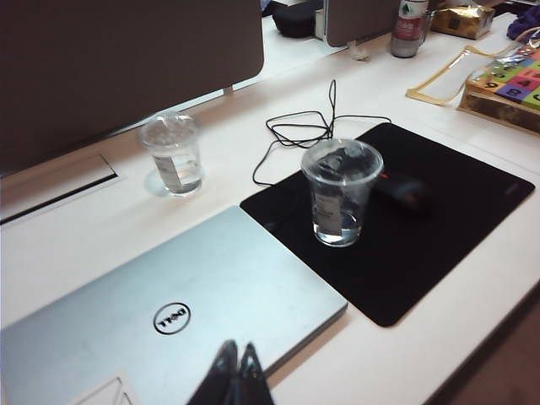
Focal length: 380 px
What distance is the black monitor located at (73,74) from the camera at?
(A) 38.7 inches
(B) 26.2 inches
B
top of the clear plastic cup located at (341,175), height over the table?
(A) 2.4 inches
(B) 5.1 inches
B
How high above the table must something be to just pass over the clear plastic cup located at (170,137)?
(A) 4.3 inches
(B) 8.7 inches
A
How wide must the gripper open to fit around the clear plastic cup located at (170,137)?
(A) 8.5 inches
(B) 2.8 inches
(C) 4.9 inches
B
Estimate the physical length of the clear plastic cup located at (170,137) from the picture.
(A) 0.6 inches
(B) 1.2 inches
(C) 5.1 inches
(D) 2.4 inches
C
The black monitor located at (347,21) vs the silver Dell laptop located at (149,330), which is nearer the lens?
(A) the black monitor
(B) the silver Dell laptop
B
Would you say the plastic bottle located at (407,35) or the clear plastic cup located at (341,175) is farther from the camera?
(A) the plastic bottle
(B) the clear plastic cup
A
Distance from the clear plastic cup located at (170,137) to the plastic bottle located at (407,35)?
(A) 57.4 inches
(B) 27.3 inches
B
